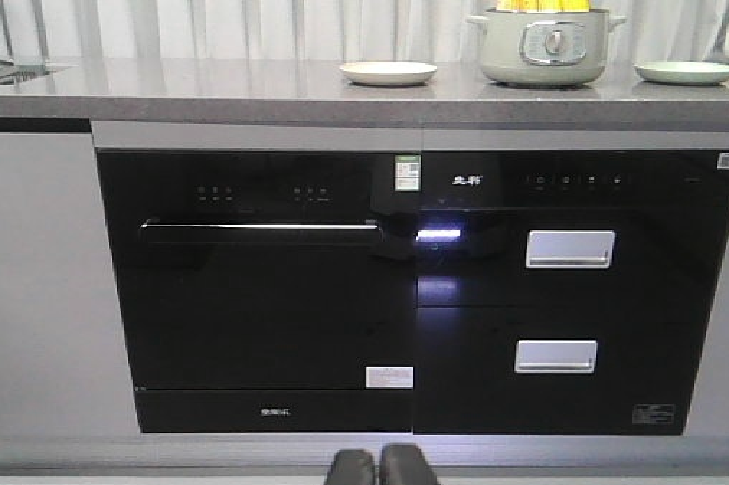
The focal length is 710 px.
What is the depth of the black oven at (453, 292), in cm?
138.3
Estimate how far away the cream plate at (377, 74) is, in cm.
136.4
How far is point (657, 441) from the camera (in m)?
1.565
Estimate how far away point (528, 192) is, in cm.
131.5
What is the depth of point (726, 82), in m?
1.434
